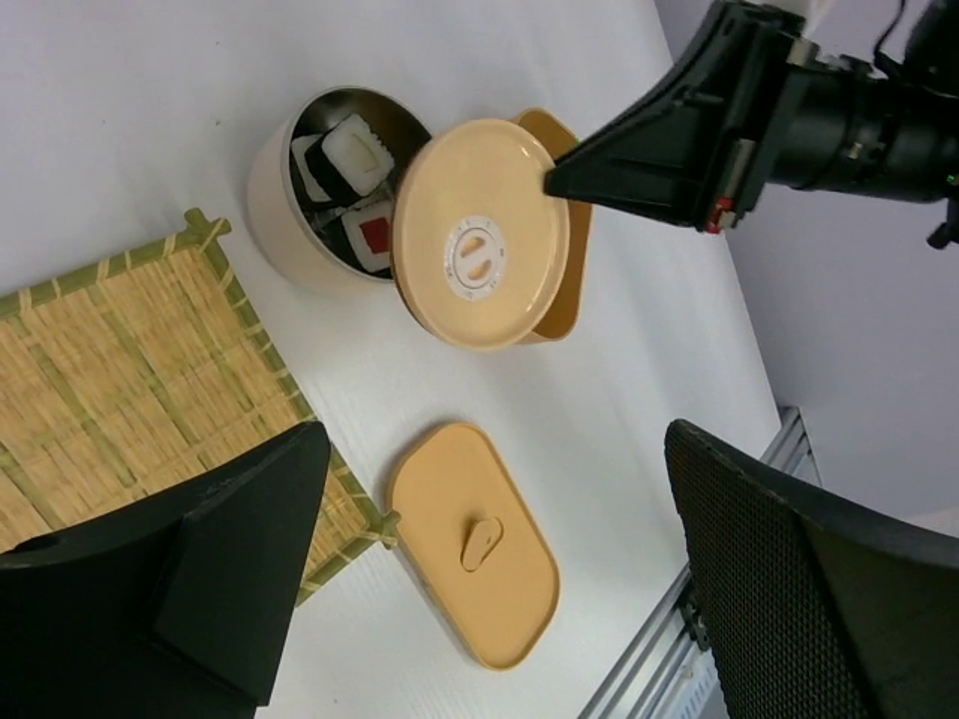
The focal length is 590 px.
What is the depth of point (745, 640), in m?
0.100
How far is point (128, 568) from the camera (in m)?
0.072
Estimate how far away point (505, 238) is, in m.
0.304
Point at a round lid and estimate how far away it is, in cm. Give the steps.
Location: (481, 240)
Edge pixels: (480, 120), (480, 348)
Apparent size = 348 - 120 = 228 px
True size ~ 11.0 cm
Distance from the camera = focal length * true size / apparent size = 590 * 11.0 / 228 = 28.5 cm
